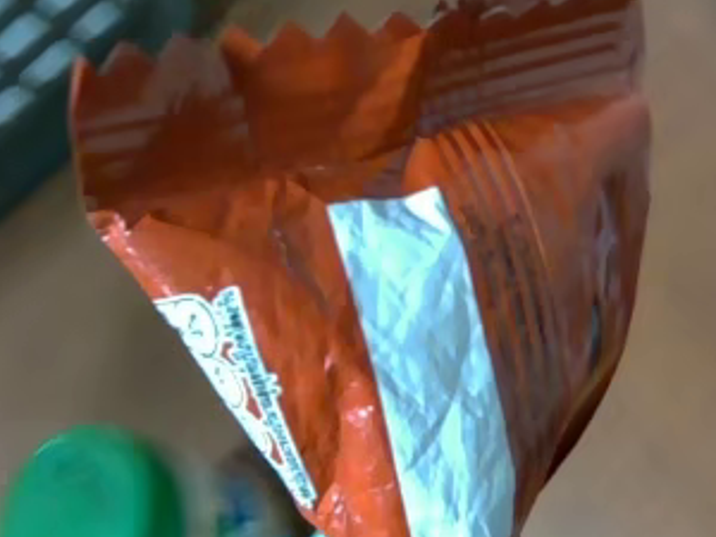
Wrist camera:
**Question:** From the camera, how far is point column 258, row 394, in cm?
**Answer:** ~7.9 centimetres

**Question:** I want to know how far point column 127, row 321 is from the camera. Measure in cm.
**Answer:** ~39.7 centimetres

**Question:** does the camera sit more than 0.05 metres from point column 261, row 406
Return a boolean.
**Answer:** true

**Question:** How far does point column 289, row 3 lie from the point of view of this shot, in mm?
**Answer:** ~442 millimetres

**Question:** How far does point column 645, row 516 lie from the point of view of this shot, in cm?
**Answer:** ~24.0 centimetres

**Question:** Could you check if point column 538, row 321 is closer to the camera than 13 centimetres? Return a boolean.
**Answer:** true

